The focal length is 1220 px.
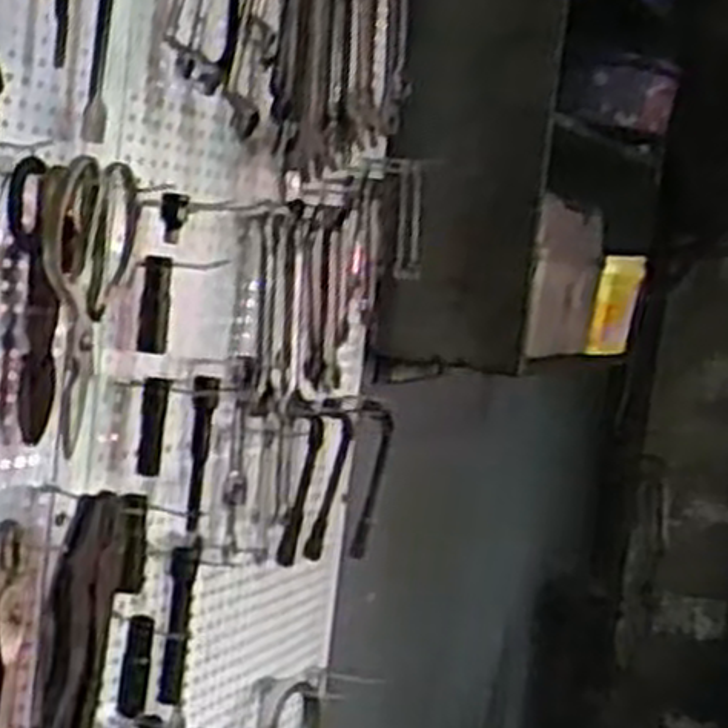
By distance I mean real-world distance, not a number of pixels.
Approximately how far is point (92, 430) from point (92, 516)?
0.396 feet

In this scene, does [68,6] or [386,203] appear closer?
[68,6]

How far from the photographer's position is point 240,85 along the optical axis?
1.03 meters

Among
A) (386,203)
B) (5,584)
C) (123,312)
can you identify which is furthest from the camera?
(386,203)

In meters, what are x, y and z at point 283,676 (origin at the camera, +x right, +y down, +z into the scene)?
(-0.087, 0.329, 1.310)

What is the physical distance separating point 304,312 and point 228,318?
76mm

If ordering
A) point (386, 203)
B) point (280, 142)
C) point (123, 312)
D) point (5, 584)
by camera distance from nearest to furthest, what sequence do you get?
1. point (5, 584)
2. point (123, 312)
3. point (280, 142)
4. point (386, 203)

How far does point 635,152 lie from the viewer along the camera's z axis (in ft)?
6.96

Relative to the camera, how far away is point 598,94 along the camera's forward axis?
7.219ft

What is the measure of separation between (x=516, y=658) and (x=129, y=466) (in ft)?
3.69

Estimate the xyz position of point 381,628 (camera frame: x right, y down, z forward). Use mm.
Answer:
(23, 389, 1843)

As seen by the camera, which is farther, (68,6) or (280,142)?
(280,142)

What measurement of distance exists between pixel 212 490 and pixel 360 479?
0.33m

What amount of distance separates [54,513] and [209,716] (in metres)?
0.37

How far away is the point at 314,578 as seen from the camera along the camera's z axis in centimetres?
136.5

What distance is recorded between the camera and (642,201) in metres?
2.07

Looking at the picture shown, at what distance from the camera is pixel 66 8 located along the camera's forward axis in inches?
33.89

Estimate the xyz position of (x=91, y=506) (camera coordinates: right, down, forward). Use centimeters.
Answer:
(-19.6, 10.3, 87.3)

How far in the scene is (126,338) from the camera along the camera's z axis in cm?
98.9

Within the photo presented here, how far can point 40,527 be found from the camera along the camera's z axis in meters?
0.92

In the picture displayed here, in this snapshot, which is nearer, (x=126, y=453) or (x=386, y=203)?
(x=126, y=453)

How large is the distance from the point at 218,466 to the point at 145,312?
18.4 cm

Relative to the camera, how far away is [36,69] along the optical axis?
0.84m
